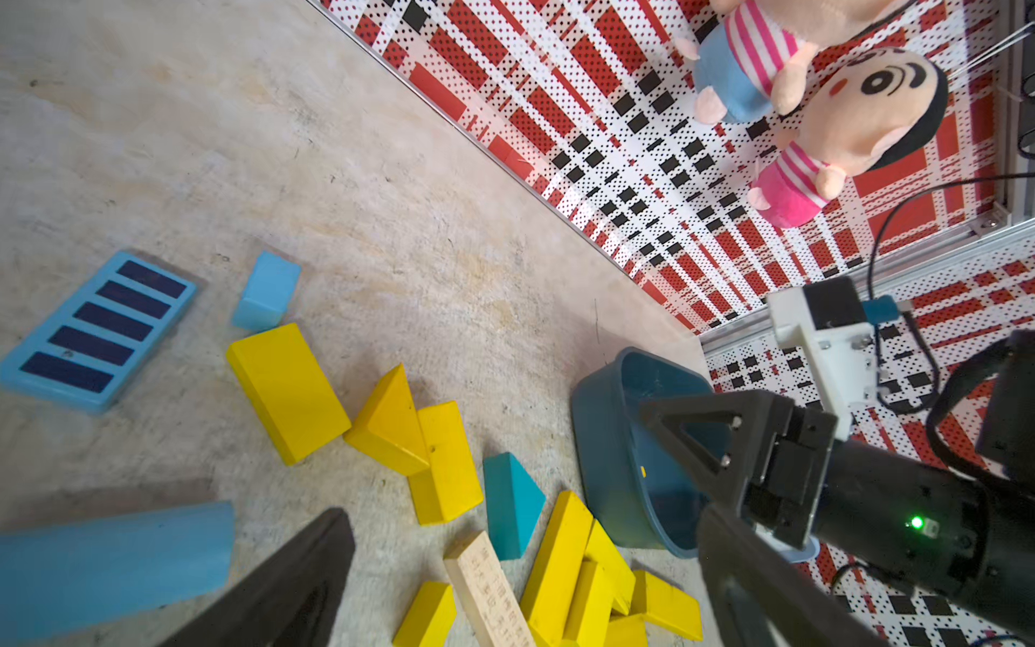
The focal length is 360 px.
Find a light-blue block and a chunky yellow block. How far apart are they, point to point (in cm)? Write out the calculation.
Light-blue block: at (515, 500), depth ≈ 22.9 cm
Chunky yellow block: at (285, 385), depth ≈ 17.9 cm
Difference in the image plane ≈ 13.5 cm
Depth difference = 22.9 - 17.9 = 5.0 cm
Total distance = √(difference in the image plane² + depth difference²) = √(13.5² + 5.0²) = 14.4 cm
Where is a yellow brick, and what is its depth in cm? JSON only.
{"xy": [443, 488], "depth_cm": 20.0}
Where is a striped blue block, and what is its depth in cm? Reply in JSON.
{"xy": [138, 297], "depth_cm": 15.2}
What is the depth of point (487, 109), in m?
0.453
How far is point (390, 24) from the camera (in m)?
0.384
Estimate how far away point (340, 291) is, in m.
0.234
